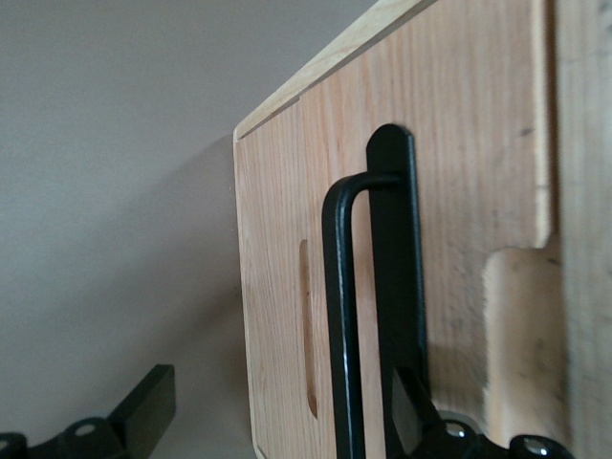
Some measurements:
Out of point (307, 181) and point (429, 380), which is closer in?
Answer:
point (429, 380)
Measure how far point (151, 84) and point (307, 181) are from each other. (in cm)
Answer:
20.4
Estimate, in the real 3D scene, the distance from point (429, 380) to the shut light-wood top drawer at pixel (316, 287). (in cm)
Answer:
9.6
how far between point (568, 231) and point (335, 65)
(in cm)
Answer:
13.6
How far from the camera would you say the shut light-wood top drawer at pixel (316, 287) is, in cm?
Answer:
22.9
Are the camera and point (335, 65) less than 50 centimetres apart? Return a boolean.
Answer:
True
